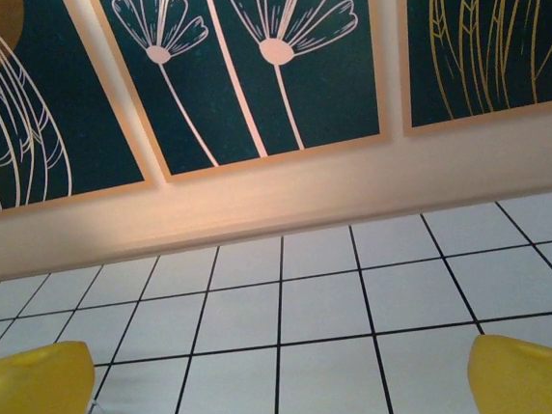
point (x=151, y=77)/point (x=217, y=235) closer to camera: Point (x=151, y=77)
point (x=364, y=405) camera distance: 32.6 cm
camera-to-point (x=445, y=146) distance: 52.8 cm
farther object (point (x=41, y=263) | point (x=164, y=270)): Point (x=41, y=263)
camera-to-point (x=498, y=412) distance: 8.0 cm
